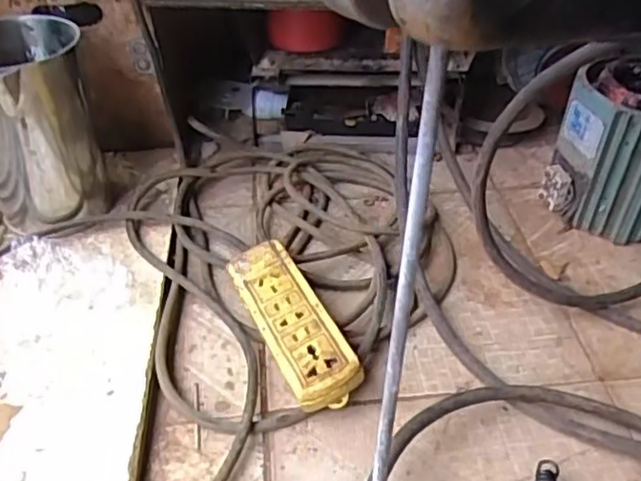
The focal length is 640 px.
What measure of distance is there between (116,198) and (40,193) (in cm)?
10.6

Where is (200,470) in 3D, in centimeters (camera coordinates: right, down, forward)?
(-9.6, 18.4, 51.6)

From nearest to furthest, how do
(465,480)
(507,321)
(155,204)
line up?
(465,480) → (507,321) → (155,204)

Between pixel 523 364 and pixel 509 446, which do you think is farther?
pixel 523 364

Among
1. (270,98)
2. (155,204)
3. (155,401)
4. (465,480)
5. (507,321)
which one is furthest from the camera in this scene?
(270,98)

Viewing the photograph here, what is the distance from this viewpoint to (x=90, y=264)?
0.667 metres

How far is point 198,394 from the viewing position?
0.572 metres

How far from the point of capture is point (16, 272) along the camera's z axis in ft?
2.185

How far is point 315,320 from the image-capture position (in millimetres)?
573

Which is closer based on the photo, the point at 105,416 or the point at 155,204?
the point at 105,416

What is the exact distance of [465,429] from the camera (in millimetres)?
544

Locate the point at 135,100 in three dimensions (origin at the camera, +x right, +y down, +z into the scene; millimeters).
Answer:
(-241, -182, 832)

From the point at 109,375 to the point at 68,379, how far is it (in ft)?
0.118

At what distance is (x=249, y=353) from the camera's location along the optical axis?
0.583 metres

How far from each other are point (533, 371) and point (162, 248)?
0.408 metres

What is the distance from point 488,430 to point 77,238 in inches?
19.04

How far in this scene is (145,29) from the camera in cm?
76.2

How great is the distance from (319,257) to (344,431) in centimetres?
20.8

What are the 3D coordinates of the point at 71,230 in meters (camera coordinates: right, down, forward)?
(-0.281, -0.011, 0.723)

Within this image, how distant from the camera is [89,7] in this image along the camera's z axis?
750 millimetres

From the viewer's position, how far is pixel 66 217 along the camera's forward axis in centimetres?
71.7

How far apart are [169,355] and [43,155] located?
10.31 inches

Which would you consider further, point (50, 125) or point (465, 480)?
point (50, 125)
